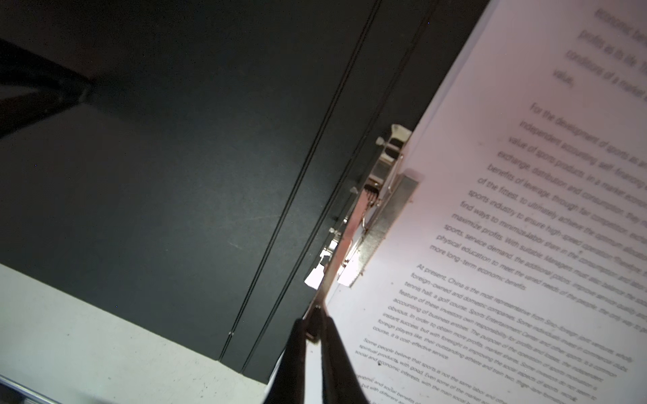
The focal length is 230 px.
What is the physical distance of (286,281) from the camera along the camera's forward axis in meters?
0.144

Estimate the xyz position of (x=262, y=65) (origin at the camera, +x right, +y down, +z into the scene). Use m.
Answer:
(-0.023, -0.057, 0.101)

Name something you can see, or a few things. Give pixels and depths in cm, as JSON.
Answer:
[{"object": "files", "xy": [507, 227], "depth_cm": 11.7}, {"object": "metal spine clip", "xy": [385, 209], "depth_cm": 11.8}]

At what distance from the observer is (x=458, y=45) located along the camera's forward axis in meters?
0.091

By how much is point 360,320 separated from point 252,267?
78 mm

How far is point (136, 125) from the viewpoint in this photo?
0.385 feet

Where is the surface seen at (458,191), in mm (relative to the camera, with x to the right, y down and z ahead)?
(73, -4, 113)

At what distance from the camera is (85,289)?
0.549ft

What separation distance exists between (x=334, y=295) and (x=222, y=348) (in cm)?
10.2

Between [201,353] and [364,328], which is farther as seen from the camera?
[201,353]

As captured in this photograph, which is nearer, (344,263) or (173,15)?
(173,15)

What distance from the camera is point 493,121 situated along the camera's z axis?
0.100m

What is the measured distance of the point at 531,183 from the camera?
0.353 ft

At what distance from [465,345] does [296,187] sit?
0.149 m

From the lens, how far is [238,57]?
3.98 inches

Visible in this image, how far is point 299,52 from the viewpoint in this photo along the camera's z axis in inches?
3.86

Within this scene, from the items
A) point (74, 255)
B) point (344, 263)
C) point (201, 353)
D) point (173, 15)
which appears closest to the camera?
point (173, 15)

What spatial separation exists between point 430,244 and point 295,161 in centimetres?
8.6
